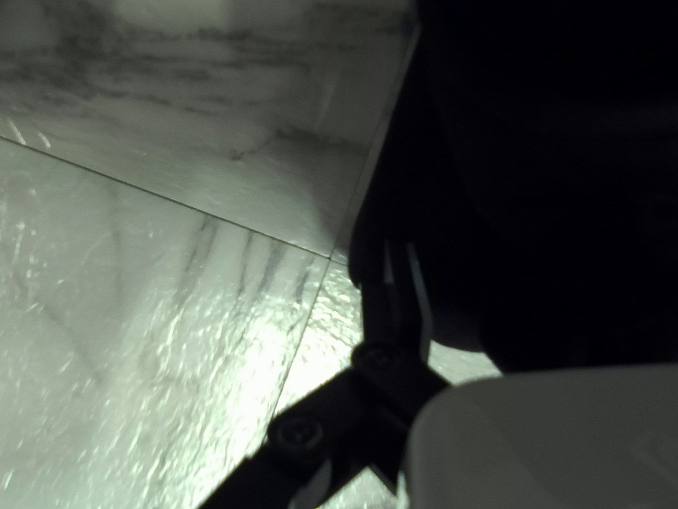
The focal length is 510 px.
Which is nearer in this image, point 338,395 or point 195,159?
point 338,395

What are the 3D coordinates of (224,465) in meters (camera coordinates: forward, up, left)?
(0.182, -0.076, 0.041)

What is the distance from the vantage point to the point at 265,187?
17.6 cm

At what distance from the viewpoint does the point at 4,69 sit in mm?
143

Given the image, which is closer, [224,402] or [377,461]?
[377,461]

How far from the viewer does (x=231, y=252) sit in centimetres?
17.4

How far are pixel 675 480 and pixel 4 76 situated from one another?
0.576 ft

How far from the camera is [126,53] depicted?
15.4 centimetres

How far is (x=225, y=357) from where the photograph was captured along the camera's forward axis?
0.581ft

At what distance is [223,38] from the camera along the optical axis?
16.4 cm

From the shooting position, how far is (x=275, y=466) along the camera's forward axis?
0.288 ft

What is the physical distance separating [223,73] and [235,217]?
4.6cm

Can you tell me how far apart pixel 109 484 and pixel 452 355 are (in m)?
0.14

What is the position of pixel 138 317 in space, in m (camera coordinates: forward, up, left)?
(0.164, -0.020, 0.065)

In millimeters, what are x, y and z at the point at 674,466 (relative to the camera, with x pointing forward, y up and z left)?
(63, -27, -42)

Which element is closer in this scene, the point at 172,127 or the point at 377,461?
the point at 377,461

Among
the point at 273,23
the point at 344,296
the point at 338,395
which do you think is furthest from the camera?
the point at 344,296

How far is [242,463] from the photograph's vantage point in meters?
0.09

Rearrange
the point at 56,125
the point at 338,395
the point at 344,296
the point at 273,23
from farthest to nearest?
the point at 344,296
the point at 273,23
the point at 56,125
the point at 338,395

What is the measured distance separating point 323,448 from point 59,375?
10.8 centimetres

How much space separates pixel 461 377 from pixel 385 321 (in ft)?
0.38

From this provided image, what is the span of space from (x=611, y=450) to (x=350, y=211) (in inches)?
5.29

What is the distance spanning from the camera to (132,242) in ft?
0.53
